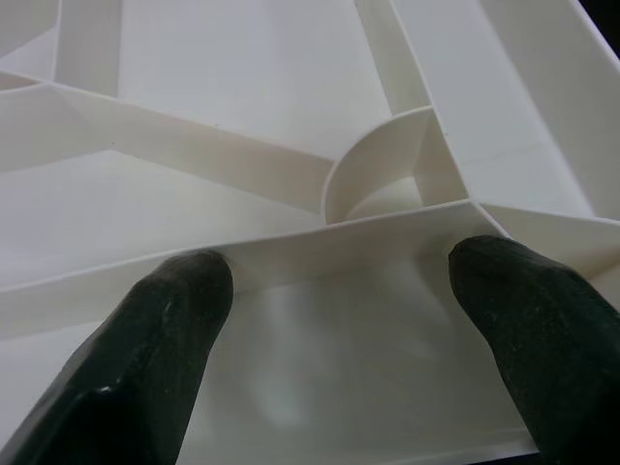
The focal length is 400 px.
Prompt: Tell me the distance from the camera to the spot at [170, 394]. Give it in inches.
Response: 2.6 inches

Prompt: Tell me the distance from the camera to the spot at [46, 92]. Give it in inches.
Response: 4.8 inches

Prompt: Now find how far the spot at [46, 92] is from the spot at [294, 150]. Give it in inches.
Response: 3.2 inches

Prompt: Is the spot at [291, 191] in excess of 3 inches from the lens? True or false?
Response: True

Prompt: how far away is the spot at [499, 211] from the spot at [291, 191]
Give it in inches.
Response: 2.3 inches

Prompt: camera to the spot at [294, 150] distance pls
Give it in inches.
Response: 4.5 inches

